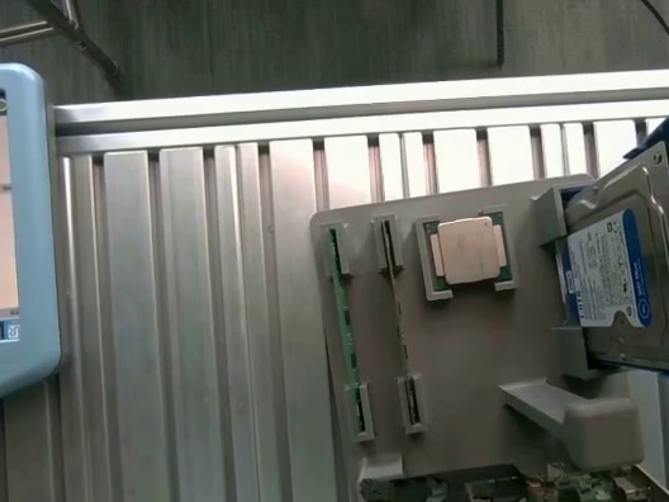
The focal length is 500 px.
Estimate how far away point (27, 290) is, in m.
0.326
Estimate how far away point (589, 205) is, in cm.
28.5
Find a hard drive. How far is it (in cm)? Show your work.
Position in the image: (643, 256)
Endpoints: (636, 156), (660, 369)
Apparent size = sqrt((660 - 636)^2 + (369 - 156)^2) = 214 px
Real size ≈ 10.2 cm
Depth = focal length * real size / apparent size = 500 * 10.2 / 214 = 23.8 cm
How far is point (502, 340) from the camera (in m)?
0.352
